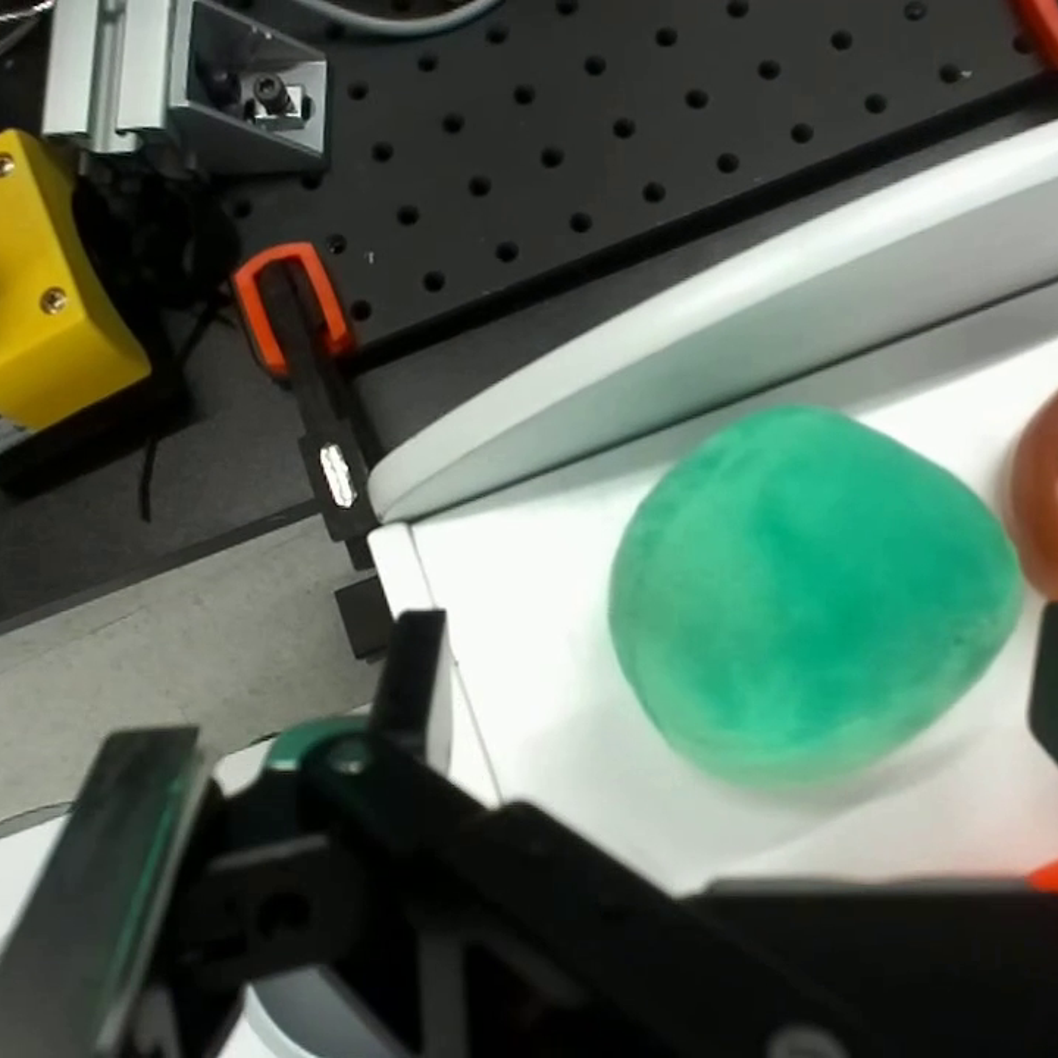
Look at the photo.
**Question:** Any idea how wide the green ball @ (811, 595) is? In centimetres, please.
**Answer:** The green ball @ (811, 595): about 6.3 centimetres.

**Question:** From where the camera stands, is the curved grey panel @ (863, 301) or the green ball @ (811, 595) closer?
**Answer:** The green ball is closest.

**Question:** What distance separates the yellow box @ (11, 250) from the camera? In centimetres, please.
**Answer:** It's 31.0 centimetres away.

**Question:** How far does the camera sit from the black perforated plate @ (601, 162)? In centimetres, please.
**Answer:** 35.1 centimetres.

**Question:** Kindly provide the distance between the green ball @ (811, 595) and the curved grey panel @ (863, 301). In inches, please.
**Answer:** 2.8 inches

